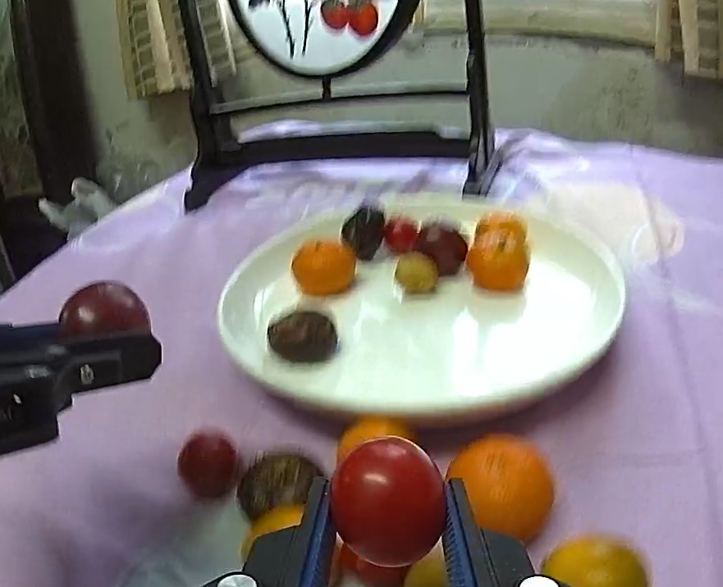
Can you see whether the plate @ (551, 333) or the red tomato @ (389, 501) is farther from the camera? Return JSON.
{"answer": "plate"}
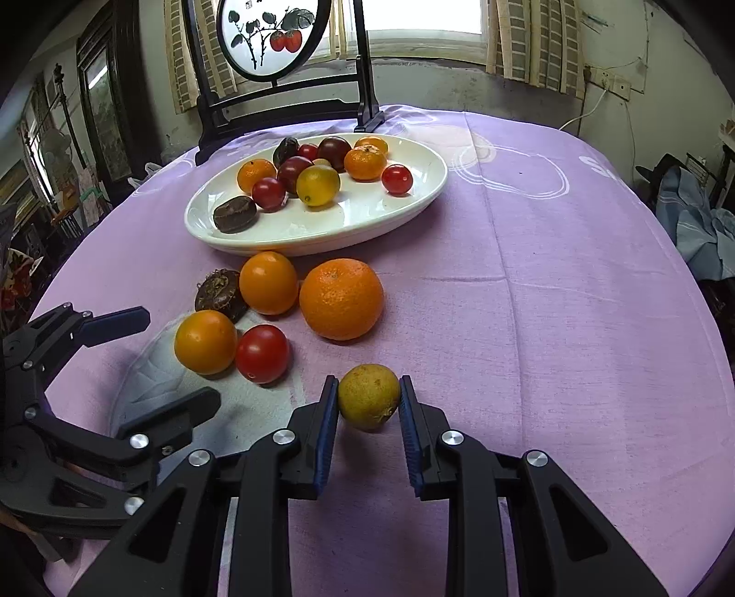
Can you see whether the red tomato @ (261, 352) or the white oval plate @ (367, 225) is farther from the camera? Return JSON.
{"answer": "white oval plate"}
